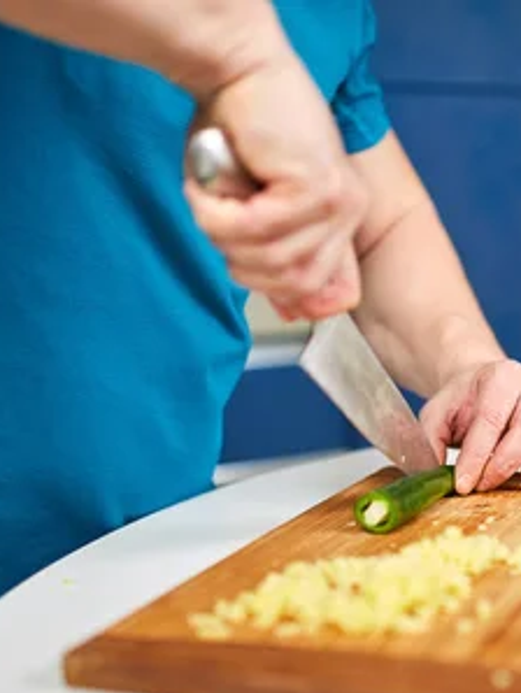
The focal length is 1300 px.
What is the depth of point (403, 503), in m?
1.137
